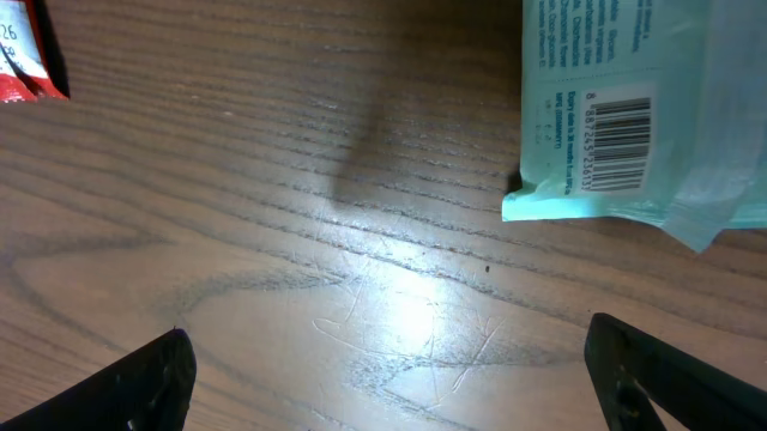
[request] In the gripper's camera frame: up or down to point at the slim red stick packet at <25, 78>?
[reply] up
[request] How far do I need to slide sideways to line up with the slim red stick packet at <25, 78>?
[reply] 130 mm left
[request] Along the approach vector, what's the offset from the TCP to the slim red stick packet at <25, 78>?
[reply] 76 mm
